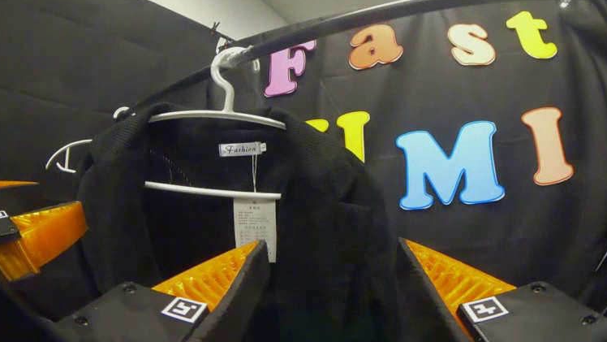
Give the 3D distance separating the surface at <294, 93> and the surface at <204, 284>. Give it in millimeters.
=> 1049 millimeters
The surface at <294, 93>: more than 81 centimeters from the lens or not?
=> yes
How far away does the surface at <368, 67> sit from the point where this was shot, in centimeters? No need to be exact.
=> 92 centimeters
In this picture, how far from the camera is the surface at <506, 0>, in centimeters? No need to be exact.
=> 12 centimeters
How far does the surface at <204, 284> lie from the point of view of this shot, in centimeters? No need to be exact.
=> 10 centimeters
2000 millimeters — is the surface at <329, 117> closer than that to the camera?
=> yes
